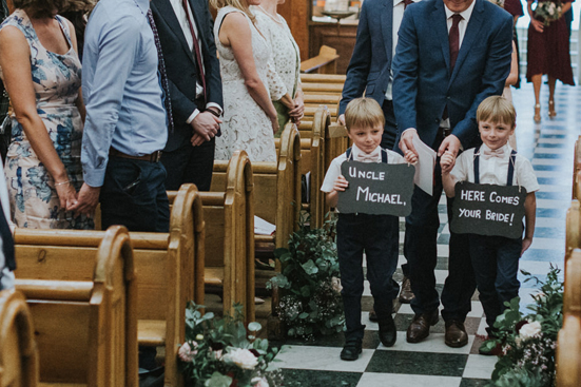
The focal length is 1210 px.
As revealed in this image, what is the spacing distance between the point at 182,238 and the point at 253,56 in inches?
79.3

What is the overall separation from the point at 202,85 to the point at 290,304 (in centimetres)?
107

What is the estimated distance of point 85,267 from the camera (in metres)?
3.85

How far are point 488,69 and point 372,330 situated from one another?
1.33m

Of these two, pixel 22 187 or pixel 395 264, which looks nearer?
pixel 22 187

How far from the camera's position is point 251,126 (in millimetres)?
5944

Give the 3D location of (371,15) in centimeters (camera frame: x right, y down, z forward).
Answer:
(37, -82, 551)

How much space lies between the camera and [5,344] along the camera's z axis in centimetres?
258

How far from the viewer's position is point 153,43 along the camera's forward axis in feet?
14.6

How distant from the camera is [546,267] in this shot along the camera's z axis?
7.14 meters

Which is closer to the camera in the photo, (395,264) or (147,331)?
(147,331)

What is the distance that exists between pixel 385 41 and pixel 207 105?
2.89 ft

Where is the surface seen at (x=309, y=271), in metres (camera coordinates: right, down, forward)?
(0.09, 0.35, 5.49)

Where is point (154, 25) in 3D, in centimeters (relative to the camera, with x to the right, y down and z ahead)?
(-56, -70, 505)

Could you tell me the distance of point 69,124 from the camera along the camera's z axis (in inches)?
170

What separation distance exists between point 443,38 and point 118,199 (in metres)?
1.70

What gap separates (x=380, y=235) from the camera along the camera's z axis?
5.20m

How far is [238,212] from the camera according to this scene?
4.84 metres

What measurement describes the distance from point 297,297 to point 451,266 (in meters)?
0.73

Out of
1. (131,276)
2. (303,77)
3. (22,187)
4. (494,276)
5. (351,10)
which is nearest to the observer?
(131,276)

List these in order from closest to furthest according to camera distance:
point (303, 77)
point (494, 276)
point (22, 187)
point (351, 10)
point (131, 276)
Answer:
point (131, 276) < point (22, 187) < point (494, 276) < point (303, 77) < point (351, 10)

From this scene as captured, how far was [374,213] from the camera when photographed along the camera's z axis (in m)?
5.01

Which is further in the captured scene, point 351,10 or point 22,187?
point 351,10
